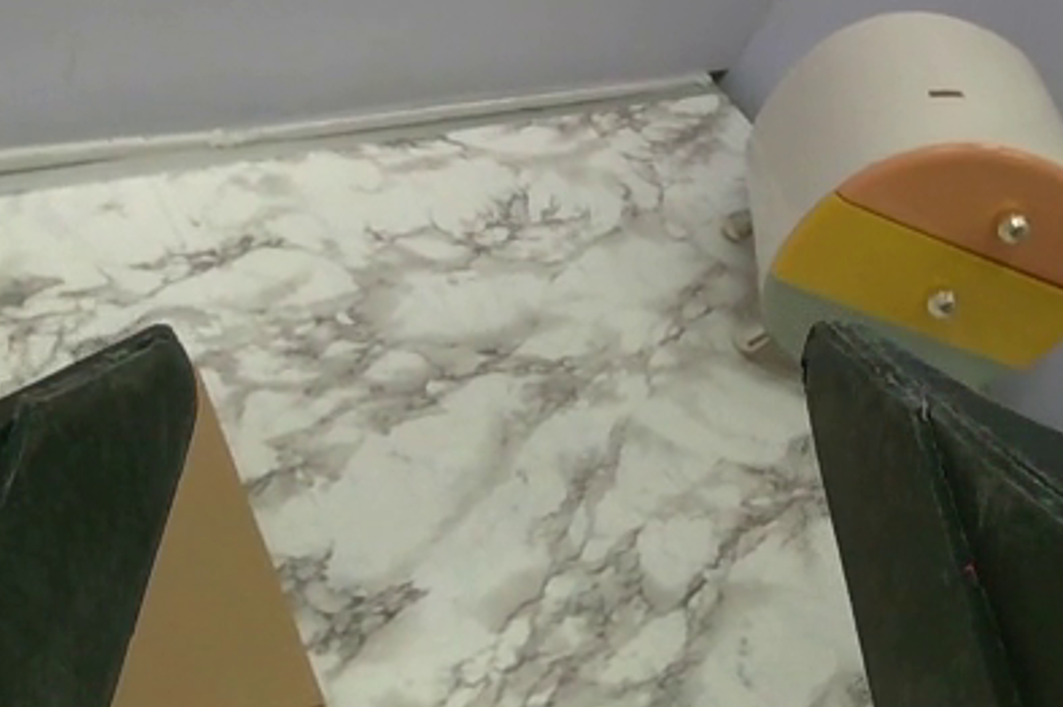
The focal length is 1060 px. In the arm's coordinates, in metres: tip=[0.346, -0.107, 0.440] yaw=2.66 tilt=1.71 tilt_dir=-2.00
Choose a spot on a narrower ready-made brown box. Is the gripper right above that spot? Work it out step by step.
Narrower ready-made brown box: at (219, 694)
Where the gripper would land: below the image
Gap right in the image ≈ 0.015 m
Gap up in the image ≈ 0.112 m
Image right, in the arm's axes = (cos(yaw), sin(yaw)) = (cos(2.66), sin(2.66)) = (-0.886, 0.463)
Image up, in the arm's axes = (-sin(yaw), cos(yaw)) = (-0.463, -0.886)
Move = gap right × image right + gap up × image up = 0.015 × (-0.886, 0.463) + 0.112 × (-0.463, -0.886) = (-0.065, -0.092) m
New position = tip + move = (0.346, -0.107) + (-0.065, -0.092) = (0.281, -0.199) m
Distance to move = √((-0.065)² + (-0.092)²) = 0.113 m
Lined up (within 0.02 m)? 0.113 ≥ 0.02, so no
